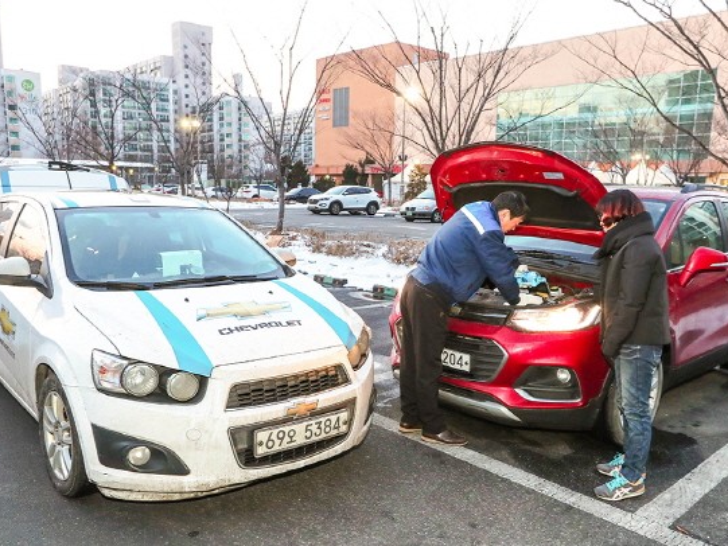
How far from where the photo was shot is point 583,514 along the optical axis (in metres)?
2.94

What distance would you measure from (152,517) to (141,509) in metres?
0.11

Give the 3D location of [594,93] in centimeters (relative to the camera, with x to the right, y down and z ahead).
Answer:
(1867, -1456, 4806)

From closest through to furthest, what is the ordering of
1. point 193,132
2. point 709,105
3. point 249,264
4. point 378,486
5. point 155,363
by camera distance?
point 155,363, point 378,486, point 249,264, point 193,132, point 709,105

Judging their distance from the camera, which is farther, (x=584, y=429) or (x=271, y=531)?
(x=584, y=429)

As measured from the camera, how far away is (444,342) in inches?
144

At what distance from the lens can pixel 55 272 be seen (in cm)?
332

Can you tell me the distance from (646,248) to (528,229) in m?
1.79

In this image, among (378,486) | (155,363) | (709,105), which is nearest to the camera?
(155,363)

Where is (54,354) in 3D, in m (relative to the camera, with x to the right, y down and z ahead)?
(-1.48, 0.39, 2.90)

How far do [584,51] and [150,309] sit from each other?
152 ft

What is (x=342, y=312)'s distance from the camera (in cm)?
345

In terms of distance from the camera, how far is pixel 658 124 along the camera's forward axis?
34895mm

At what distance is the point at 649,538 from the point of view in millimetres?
2721

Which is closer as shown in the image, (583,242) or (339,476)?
(339,476)

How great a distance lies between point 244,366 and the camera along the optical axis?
2720mm

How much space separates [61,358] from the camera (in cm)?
284

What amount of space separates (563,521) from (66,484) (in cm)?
242

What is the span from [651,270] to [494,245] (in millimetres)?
856

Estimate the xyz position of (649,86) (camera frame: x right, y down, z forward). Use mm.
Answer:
(19142, -12499, 39670)

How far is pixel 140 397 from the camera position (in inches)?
105

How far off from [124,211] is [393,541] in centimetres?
269

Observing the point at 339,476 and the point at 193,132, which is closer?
the point at 339,476
